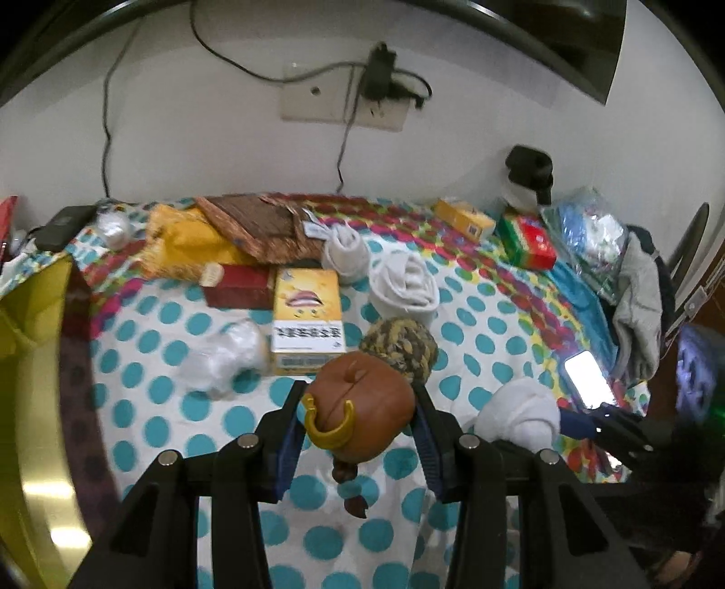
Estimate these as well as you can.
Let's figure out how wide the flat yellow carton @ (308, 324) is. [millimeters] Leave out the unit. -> 51
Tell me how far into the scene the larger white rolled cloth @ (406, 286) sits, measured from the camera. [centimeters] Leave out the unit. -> 20.7
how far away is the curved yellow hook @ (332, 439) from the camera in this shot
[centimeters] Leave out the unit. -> 8.1
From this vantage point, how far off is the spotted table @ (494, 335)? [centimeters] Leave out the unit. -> 26.4
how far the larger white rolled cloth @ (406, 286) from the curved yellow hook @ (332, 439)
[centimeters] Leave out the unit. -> 14.7
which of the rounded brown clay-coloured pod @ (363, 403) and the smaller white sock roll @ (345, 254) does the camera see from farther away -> smaller white sock roll
